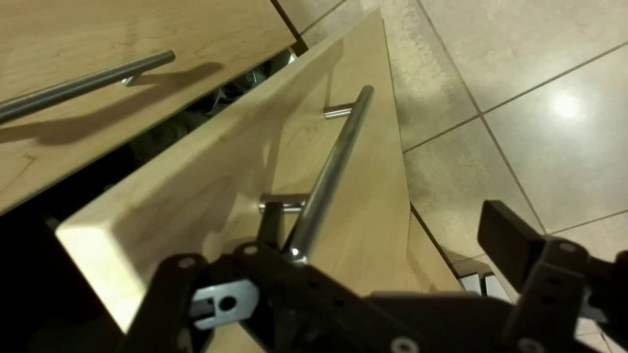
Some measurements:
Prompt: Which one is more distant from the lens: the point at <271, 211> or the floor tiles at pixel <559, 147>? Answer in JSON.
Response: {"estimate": "floor tiles at pixel <559, 147>"}

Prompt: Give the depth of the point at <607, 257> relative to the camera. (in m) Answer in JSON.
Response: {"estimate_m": 0.842}

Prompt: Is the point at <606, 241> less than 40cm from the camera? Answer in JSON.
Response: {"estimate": false}

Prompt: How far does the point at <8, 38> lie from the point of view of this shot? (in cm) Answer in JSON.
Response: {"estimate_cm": 23.9}

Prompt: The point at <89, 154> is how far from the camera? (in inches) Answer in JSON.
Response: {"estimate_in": 10.1}

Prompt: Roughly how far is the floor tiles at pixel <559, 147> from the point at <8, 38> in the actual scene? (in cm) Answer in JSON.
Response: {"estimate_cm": 87.6}

